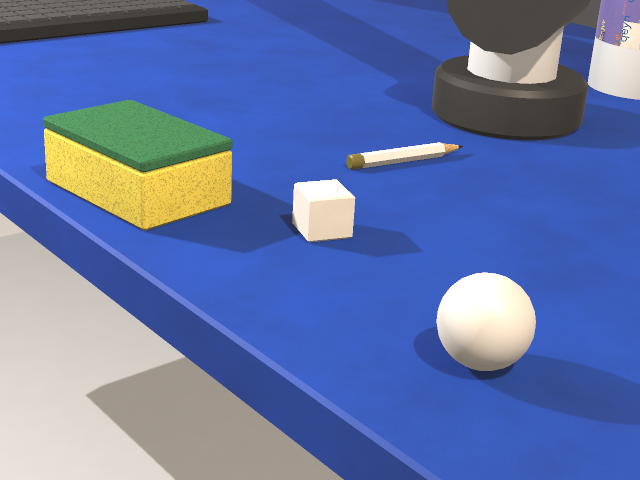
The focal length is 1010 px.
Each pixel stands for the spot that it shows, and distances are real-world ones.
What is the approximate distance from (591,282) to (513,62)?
246 millimetres

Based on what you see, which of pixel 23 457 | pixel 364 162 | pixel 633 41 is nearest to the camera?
pixel 364 162

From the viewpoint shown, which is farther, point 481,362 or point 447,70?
point 447,70

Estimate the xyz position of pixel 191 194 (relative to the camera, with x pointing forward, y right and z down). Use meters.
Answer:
(0.536, -0.068, -0.024)

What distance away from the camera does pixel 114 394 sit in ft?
5.875

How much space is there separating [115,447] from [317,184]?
1.226 metres

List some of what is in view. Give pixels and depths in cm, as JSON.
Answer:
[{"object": "ball", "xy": [486, 321], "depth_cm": 39.1}, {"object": "pencil", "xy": [399, 155], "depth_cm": 63.6}]

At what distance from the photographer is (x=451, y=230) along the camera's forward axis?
54.6cm

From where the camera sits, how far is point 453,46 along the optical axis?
3.117ft

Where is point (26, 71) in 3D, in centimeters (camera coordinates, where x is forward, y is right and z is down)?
(79.1, -23.0, -13.2)

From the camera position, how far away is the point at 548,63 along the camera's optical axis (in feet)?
2.303

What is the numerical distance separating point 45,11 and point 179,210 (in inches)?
18.16

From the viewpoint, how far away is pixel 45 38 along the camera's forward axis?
0.890 metres

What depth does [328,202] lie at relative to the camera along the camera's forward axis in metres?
0.514

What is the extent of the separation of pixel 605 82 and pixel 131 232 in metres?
0.464

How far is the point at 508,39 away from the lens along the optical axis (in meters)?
0.677

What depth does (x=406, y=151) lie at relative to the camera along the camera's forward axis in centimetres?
63.8

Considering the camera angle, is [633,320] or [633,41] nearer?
[633,320]
